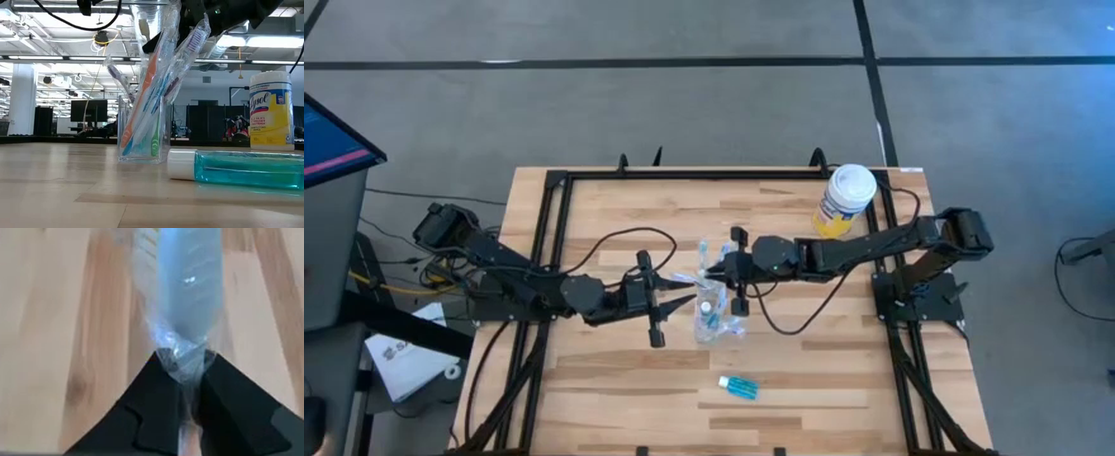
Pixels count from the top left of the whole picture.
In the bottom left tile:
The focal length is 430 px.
The range from the camera to the white wrapped toothbrush at x=177, y=252 is 8.8 cm.
The camera is separated from point x=246, y=398 by 7.9 cm.
Point x=95, y=358 sits 33.3 cm from the camera.
